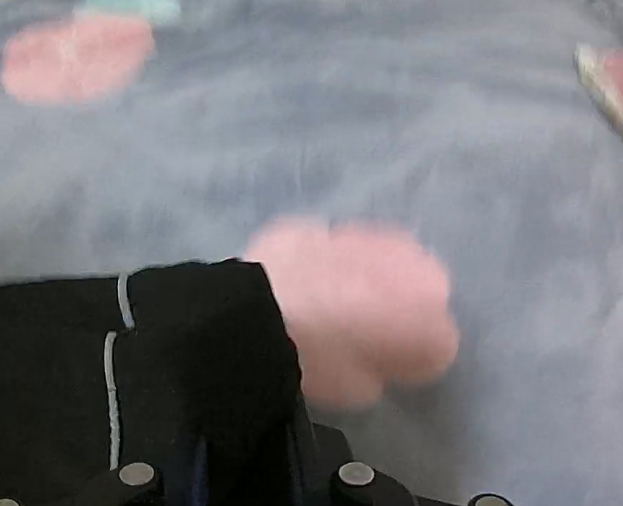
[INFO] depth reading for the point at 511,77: 41.9cm
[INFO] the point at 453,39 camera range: 44.4cm
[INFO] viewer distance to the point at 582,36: 45.4cm
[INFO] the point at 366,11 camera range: 45.5cm
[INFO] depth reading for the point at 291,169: 35.2cm
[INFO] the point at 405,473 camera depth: 22.6cm
